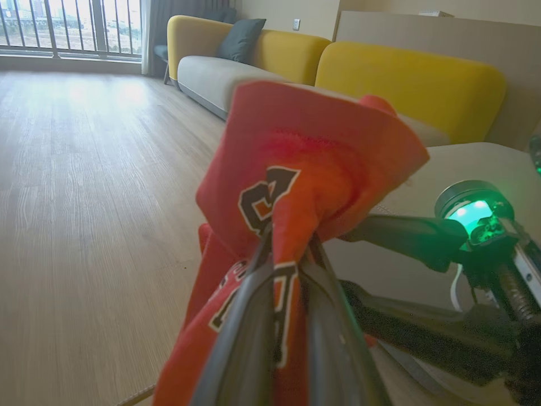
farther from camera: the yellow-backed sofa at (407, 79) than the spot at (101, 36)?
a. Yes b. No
b.
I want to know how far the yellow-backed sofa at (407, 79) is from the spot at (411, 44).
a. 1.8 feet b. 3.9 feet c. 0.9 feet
a.
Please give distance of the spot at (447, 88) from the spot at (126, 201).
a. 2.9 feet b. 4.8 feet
b.
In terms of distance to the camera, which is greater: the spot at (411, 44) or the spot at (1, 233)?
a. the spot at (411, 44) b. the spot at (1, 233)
a.
